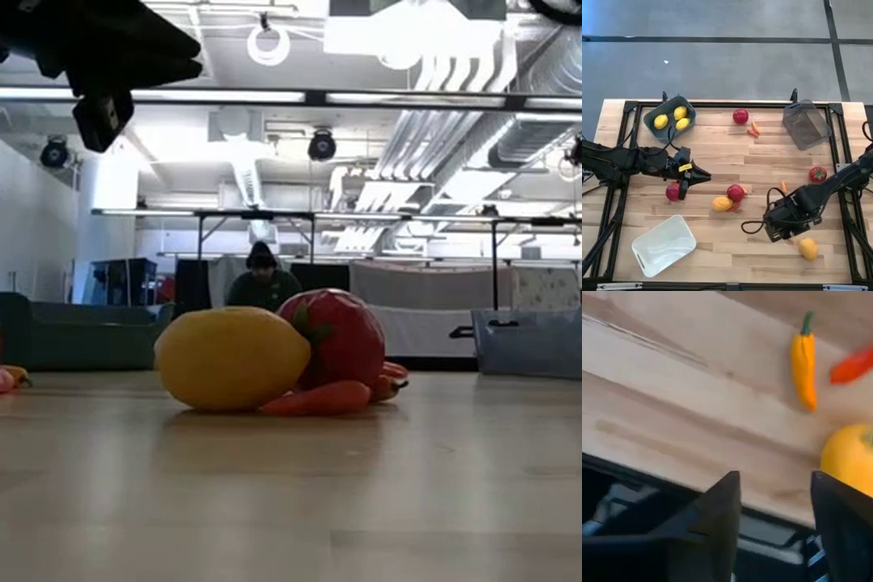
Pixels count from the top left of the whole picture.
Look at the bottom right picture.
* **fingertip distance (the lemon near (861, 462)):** 8.3 cm.
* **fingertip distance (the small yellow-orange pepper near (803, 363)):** 8.4 cm.
